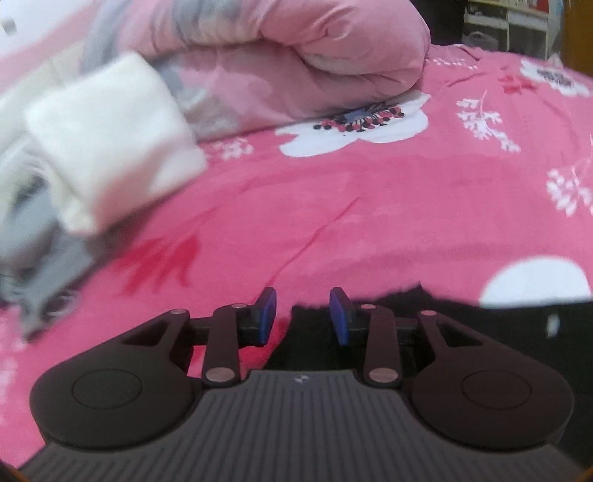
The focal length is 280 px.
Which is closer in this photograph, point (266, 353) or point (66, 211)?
point (266, 353)

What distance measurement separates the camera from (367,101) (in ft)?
1.22

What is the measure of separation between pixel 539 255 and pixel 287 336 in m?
0.21

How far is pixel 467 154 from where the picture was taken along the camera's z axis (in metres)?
0.27

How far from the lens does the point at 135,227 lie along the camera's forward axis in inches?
13.19

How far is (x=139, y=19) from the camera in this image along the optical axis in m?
0.32

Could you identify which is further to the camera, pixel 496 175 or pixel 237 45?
pixel 237 45

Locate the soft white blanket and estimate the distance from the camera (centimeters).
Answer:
(108, 156), 26.2 centimeters

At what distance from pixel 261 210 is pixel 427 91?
34.9cm

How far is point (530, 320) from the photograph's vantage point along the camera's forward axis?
134 mm

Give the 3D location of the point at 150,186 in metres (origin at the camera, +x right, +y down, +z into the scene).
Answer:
(-0.197, -0.058, 0.322)

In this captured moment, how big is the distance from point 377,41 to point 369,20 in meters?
0.03

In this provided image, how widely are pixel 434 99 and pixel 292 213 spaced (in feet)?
1.01

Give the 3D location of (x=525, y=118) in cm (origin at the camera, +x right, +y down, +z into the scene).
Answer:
(33.3, -16.7, 28.6)

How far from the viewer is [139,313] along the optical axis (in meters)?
0.23

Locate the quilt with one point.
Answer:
[296, 55]

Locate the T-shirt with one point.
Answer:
(463,318)

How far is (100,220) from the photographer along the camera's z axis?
0.857ft

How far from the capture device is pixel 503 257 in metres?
0.17

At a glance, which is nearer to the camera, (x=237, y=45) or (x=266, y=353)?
(x=266, y=353)
